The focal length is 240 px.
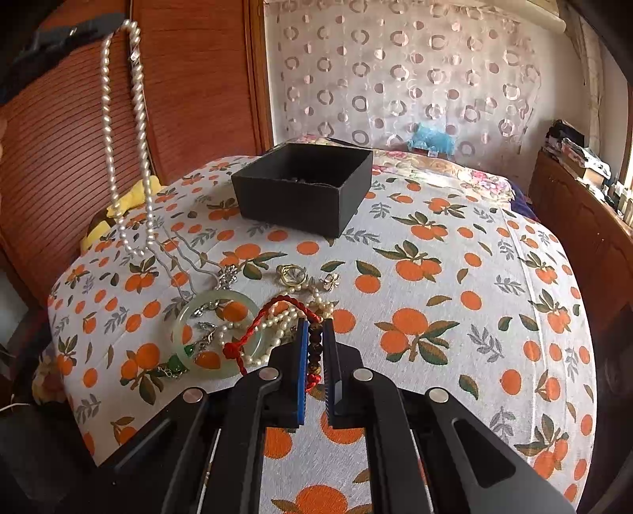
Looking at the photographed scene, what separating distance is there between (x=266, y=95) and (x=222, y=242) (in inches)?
89.51

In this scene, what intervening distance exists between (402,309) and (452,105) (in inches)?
80.73

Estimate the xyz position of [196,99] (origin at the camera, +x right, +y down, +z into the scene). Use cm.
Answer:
(-52.7, -73.9, 79.3)

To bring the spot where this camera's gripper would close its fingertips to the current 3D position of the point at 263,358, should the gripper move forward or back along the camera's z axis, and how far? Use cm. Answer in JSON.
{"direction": "forward", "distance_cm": 2.0}

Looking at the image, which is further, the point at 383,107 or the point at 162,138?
the point at 383,107

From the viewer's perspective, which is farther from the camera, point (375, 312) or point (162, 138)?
point (162, 138)

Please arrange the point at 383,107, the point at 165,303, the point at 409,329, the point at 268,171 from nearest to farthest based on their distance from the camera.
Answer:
the point at 409,329, the point at 165,303, the point at 268,171, the point at 383,107

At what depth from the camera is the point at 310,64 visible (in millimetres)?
1568

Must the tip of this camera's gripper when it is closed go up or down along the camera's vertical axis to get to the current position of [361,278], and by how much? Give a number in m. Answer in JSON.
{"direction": "up", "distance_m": 0.027}

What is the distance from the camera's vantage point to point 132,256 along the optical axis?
0.246m

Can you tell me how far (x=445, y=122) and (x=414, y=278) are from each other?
2.015 m

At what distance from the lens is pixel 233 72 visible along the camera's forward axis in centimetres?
89.8

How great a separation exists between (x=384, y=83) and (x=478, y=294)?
80.05 inches

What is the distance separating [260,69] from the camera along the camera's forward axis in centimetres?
161.3

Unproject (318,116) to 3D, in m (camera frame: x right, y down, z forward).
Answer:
(0.027, -1.361, 1.903)

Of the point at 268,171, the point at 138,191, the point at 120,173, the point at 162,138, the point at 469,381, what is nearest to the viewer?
the point at 469,381

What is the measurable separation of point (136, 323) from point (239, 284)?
10.8 centimetres

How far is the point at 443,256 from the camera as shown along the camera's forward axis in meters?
0.215

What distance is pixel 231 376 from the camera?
0.144 metres

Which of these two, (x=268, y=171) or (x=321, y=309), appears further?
(x=268, y=171)

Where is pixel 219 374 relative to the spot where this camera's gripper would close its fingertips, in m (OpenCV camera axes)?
(-0.066, 0.036, 0.016)

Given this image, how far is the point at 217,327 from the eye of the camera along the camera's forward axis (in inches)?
6.77

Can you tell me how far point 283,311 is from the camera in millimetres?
171

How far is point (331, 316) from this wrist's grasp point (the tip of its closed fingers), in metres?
0.045

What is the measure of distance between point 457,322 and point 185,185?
458mm

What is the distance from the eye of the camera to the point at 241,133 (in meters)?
1.155

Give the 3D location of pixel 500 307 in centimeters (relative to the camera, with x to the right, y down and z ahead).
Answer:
(16.2, 3.6, 16.6)
